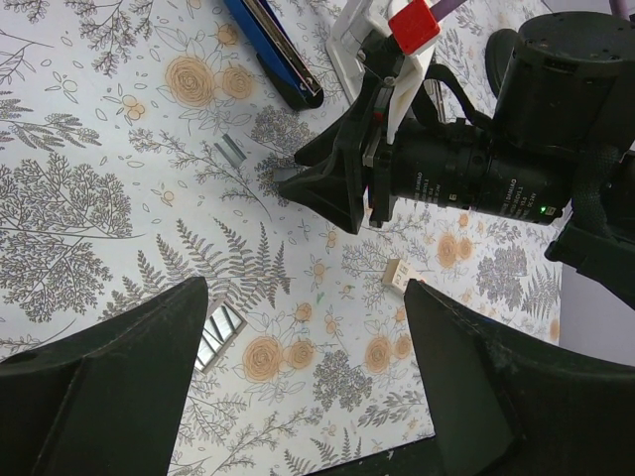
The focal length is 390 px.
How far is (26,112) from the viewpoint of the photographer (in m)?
0.241

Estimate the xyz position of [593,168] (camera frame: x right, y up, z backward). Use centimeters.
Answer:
(15.2, 3.9, -20.5)

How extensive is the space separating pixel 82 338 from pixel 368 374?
37.3 cm

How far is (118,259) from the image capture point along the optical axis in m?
0.273

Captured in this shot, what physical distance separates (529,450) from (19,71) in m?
0.313

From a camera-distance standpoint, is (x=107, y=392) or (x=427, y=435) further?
(x=427, y=435)

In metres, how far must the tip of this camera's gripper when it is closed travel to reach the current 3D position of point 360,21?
0.139

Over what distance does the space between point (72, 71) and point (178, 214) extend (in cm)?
11.6

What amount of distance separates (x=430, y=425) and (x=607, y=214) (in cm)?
36.7

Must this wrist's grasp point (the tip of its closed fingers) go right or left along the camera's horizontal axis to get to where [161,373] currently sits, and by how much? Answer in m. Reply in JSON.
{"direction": "left", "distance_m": 0.039}

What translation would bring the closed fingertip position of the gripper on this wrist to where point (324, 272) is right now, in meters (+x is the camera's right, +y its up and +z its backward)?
(0.016, -0.012, -0.235)

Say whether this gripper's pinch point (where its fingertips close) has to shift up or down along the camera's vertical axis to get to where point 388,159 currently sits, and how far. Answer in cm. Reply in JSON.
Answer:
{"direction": "up", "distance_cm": 6.9}

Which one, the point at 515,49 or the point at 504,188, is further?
the point at 504,188

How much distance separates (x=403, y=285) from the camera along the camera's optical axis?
1.416ft

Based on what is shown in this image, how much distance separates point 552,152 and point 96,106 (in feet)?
0.947

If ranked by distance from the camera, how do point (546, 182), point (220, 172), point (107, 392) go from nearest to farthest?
point (107, 392) < point (546, 182) < point (220, 172)

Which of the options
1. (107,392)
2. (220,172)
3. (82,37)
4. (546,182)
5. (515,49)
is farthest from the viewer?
(220,172)

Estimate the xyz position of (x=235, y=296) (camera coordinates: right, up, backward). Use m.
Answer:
(-0.062, -0.046, -0.326)

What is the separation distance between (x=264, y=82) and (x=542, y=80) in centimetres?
22.8

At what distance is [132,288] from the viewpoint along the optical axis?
27.8 cm

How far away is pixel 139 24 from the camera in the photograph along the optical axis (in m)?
0.282

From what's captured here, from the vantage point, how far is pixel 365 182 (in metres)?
0.269

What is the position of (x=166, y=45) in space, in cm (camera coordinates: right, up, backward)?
(-10.9, 14.9, -29.3)

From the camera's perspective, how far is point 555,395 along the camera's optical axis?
0.198 feet

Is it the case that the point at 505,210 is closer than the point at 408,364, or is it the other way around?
the point at 505,210

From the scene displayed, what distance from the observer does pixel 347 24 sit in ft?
1.152

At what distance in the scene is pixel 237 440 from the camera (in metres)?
0.327
